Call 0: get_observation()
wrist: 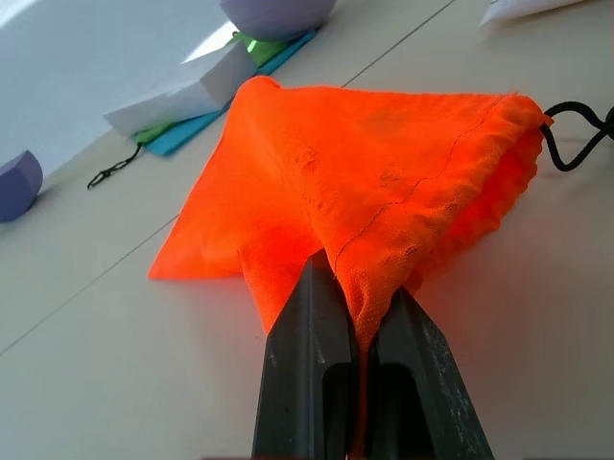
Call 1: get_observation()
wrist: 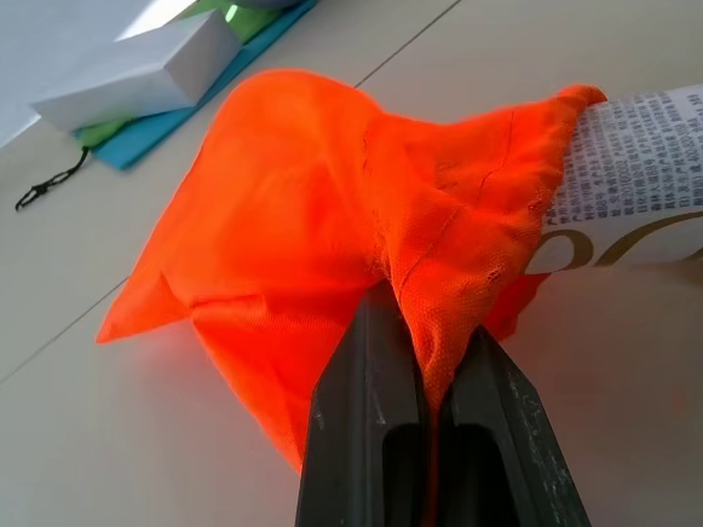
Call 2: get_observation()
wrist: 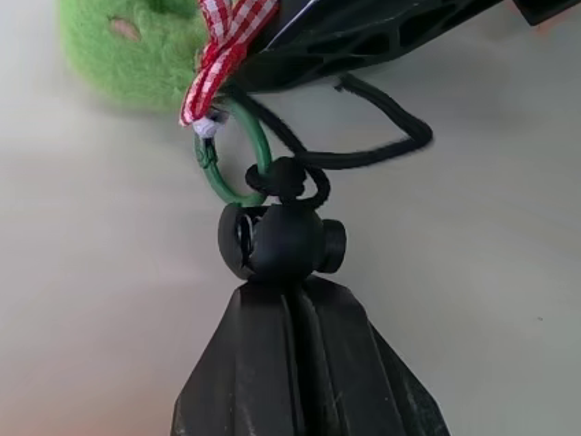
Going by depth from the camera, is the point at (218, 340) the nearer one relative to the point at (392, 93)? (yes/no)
Yes

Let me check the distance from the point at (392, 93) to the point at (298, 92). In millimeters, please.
21 mm

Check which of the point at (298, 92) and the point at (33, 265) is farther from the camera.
The point at (298, 92)

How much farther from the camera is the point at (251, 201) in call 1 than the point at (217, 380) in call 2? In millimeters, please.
61 mm

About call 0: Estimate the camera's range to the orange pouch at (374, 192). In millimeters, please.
97 mm

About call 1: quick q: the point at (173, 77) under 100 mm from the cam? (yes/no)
No

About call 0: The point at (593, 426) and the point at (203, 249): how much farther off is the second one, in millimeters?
98 mm

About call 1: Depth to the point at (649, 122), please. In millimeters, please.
96 mm

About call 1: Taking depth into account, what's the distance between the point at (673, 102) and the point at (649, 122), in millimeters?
8 mm

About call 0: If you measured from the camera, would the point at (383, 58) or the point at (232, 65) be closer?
The point at (383, 58)

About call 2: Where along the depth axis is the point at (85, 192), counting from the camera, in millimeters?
107 mm

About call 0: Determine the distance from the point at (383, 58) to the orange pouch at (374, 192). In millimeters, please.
211 mm

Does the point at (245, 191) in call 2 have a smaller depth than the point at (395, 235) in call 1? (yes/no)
No

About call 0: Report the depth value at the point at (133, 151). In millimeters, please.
425 mm

